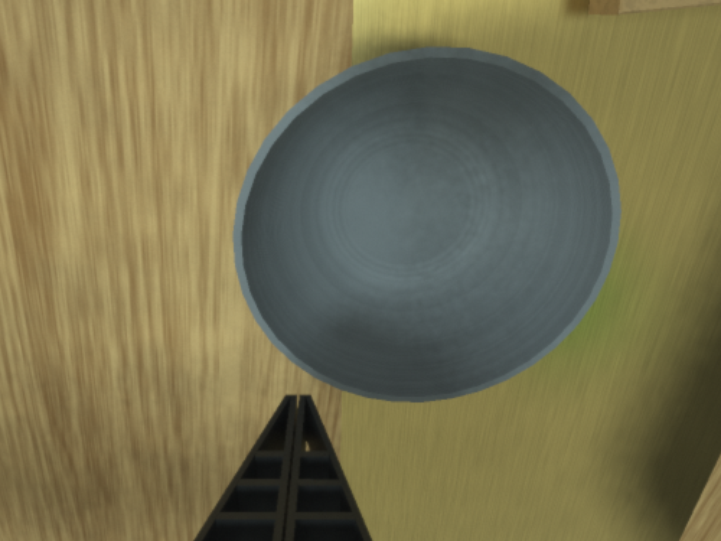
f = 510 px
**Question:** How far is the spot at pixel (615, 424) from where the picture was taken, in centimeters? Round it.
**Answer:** ~30 cm

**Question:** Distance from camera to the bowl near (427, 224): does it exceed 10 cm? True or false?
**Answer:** True

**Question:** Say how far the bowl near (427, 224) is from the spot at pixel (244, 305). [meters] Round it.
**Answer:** ~0.10 m

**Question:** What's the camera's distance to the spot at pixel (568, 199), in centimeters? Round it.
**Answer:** ~20 cm

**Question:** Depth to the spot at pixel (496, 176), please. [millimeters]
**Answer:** ~218 mm

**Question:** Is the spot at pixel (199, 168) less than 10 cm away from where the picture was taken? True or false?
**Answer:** False

